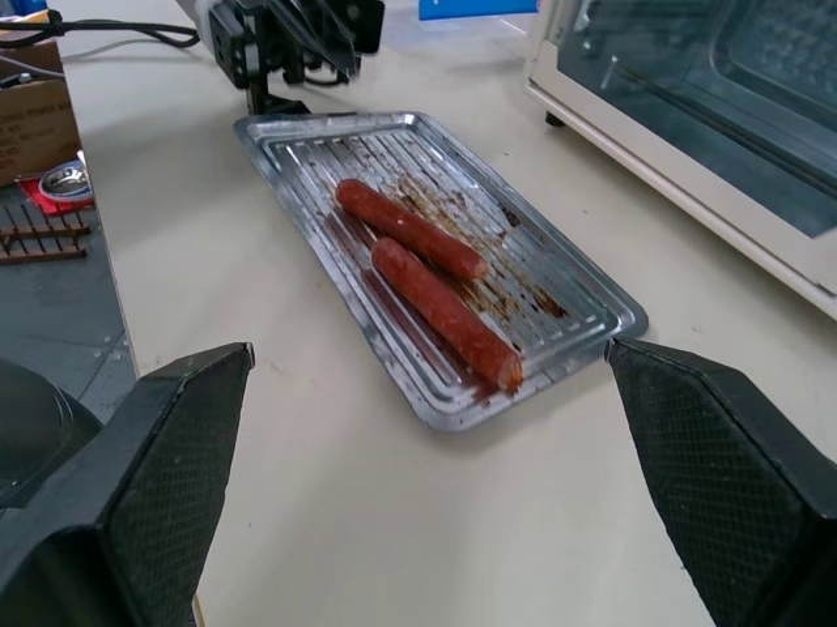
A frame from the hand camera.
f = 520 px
Can you tell me if the sausage at (484, 352) is too wide for a gripper that opens to 0.007 metres? -> yes
To be centred horizontally in the shot, must the tray at (556, 307) move to the right or to the left? -> left
